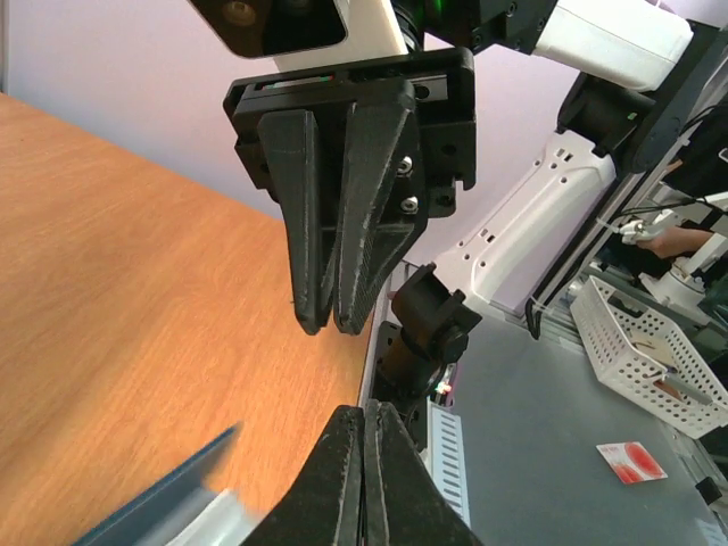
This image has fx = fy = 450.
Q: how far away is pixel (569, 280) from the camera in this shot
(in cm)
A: 77.4 centimetres.
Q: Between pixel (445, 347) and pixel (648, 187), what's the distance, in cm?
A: 46.9 centimetres.
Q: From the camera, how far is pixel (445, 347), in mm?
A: 451 millimetres.
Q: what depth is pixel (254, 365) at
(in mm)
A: 475 millimetres.
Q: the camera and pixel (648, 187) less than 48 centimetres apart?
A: No.
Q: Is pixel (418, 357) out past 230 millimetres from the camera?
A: Yes.
